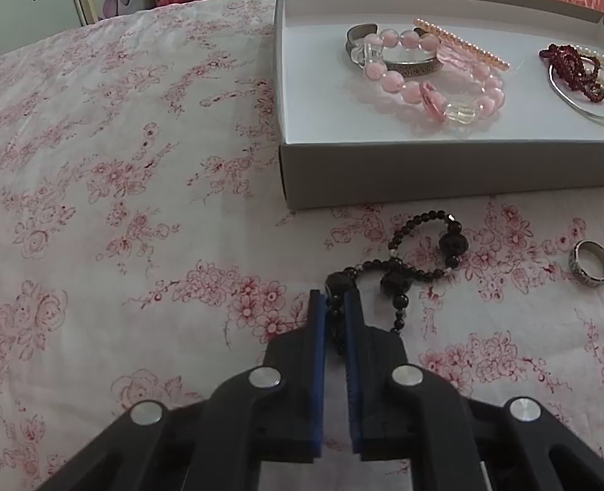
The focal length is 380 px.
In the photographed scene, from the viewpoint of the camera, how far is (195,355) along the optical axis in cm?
12.4

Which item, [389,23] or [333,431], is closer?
[333,431]

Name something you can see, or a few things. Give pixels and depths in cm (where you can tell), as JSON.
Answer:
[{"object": "grey tray", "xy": [490, 173], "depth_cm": 13.9}, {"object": "black bead bracelet", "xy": [428, 251]}, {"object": "silver ring", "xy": [592, 263]}]

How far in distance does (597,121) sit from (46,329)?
32.2cm

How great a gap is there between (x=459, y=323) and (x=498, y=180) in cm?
6.4

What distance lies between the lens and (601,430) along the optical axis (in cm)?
9.3

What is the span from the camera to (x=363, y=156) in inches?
5.11

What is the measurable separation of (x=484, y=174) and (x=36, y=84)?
0.346 metres

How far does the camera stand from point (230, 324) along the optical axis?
0.130 meters

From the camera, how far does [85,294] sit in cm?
13.8

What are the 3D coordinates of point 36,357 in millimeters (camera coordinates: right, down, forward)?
(-108, 47, 122)

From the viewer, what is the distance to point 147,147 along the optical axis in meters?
0.186

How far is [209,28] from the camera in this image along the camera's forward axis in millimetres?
269

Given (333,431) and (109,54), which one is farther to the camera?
(109,54)

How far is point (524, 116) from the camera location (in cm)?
18.5

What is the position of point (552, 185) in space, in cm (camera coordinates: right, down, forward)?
(11.7, -2.6, 14.8)

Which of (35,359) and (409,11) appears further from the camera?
(409,11)

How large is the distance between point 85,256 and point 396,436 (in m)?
0.143
